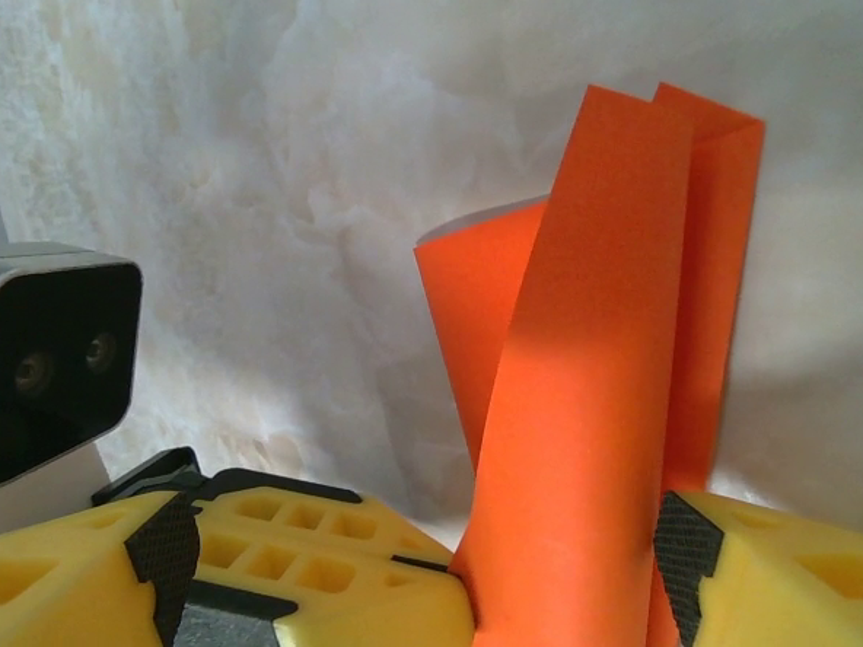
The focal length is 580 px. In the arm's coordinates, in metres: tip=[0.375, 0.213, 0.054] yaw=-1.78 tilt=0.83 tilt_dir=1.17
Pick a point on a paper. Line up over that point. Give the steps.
Paper: pixel (599, 385)
Where the gripper would land: (490, 481)
Offset right in the picture ≈ 0.017 m
Offset up in the picture ≈ 0.024 m
Picture right, in the arm's axes = (cos(yaw), sin(yaw)) = (cos(-1.78), sin(-1.78)) = (-0.208, -0.978)
Picture up, in the arm's axes = (-sin(yaw), cos(yaw)) = (0.978, -0.208)
Move = offset right × picture right + offset up × picture up = 0.017 × (-0.208, -0.978) + 0.024 × (0.978, -0.208) = (0.020, -0.022) m
Goal = tip + move = (0.375, 0.213) + (0.020, -0.022) = (0.395, 0.191) m
Length of the move = √(0.020² + (-0.022)²) = 0.030 m
Already lined up (within 0.02 m)? 0.030 ≥ 0.02, so no
